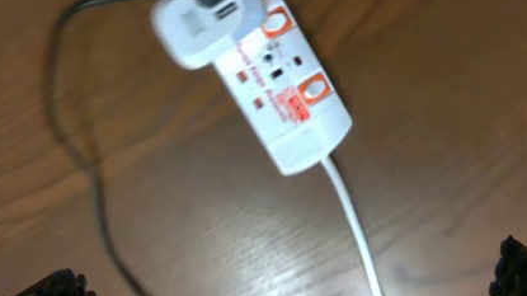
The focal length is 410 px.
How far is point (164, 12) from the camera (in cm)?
25.6
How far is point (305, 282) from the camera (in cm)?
35.2
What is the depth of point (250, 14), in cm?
25.6
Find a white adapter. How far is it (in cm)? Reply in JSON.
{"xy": [235, 32], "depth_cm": 25.6}
